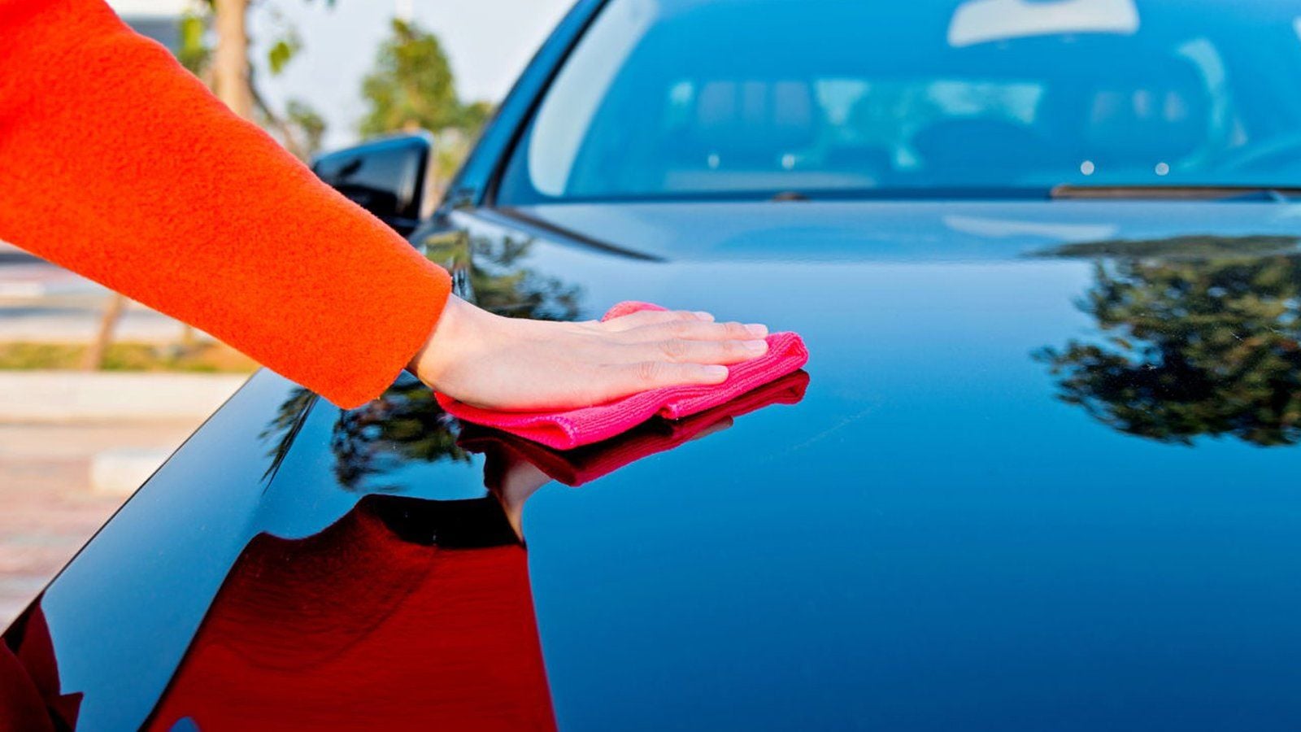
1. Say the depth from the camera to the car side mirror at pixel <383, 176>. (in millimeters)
3716 mm
